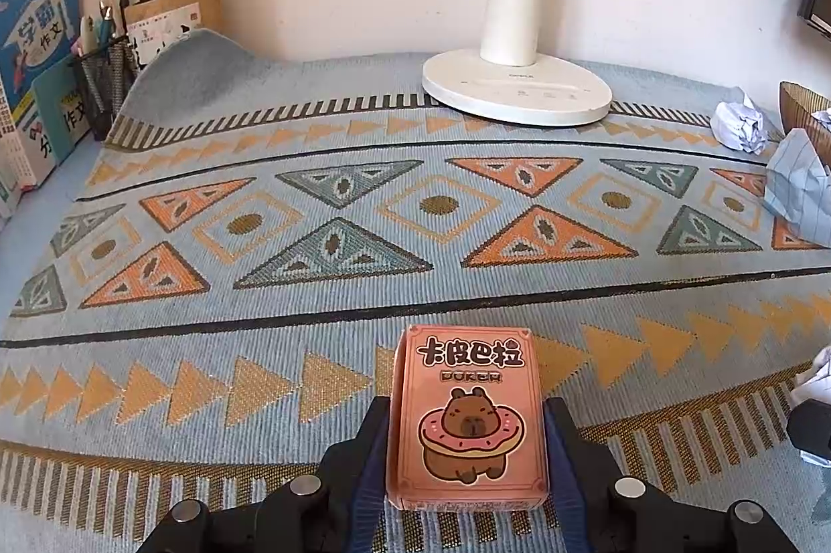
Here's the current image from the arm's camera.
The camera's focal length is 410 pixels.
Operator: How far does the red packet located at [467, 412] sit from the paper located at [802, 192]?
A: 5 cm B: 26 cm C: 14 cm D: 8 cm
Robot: B
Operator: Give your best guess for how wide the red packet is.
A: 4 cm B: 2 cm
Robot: A
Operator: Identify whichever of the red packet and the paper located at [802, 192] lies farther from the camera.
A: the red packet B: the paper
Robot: B
